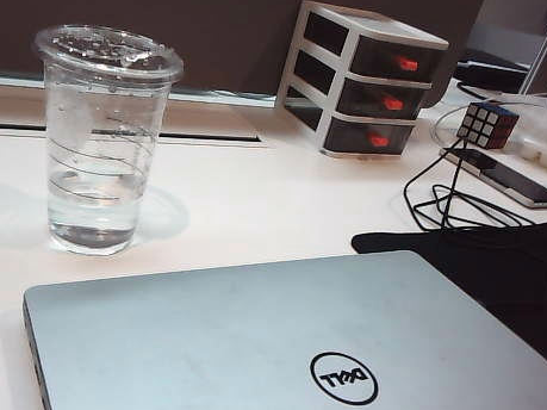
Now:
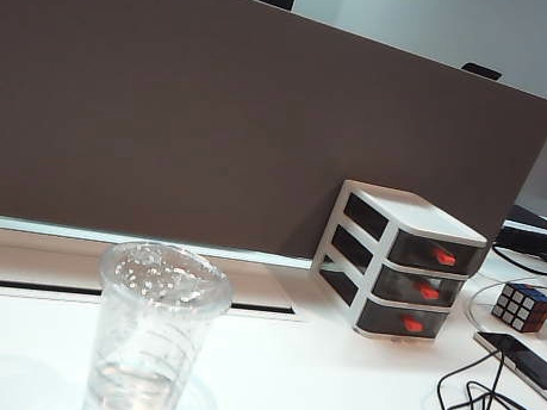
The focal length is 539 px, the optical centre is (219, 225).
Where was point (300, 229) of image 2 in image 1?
[261, 62]
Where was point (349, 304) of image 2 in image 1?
[315, 129]
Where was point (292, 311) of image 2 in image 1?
[258, 139]
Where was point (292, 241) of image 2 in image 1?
[254, 77]
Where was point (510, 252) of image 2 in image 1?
[474, 88]
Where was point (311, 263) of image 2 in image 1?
[275, 100]
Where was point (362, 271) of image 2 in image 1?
[326, 91]
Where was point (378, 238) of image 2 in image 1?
[339, 53]
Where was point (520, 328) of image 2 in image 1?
[484, 145]
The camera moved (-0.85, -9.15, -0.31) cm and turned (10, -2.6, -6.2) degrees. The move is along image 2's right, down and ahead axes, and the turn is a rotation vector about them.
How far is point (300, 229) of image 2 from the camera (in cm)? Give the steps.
In image 1: (261, 62)
Lens distortion: small
With the camera's turn undone = (261, 62) rotated by (-10, 2.6, 6.2) degrees = (296, 166)
Parallax in y = 166 - 229 = -63 px
Pixels from centre = 166 - 225 = -59 px
Depth = (focal length * move down - pixels from centre * move ahead) / parallax = (539 * (-9.15) - (-59) * (-0.31)) / (-63) = (-4931.85 - 18.29) / (-63) = -4950.14 / (-63) = 78.6 cm
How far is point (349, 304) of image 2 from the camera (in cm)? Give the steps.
In image 1: (315, 129)
Lens distortion: small
With the camera's turn undone = (315, 129) rotated by (-10, 2.6, 6.2) degrees = (344, 236)
Parallax in y = 236 - 304 = -68 px
Pixels from centre = 236 - 225 = 11 px
Depth = (focal length * move down - pixels from centre * move ahead) / parallax = (539 * (-9.15) - 11 * (-0.31)) / (-68) = (-4931.85 - (-3.41)) / (-68) = -4928.44 / (-68) = 72.5 cm
